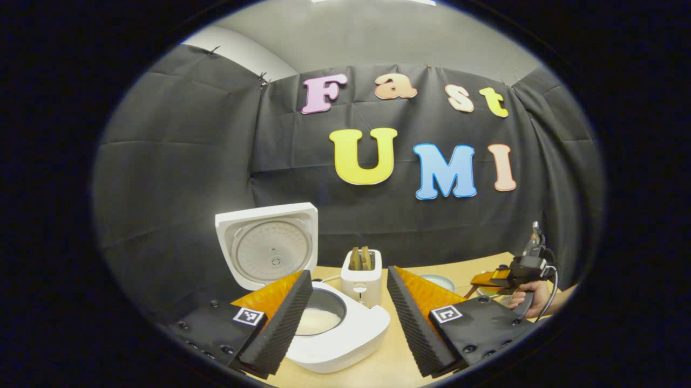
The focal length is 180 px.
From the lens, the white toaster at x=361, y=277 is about 50.2 cm away.
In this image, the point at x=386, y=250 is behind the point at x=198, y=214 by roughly 27.0 cm.
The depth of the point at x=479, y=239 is 75.7 cm.
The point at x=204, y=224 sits 63.9 cm from the camera.
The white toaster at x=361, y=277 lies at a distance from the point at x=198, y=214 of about 81.4 cm.
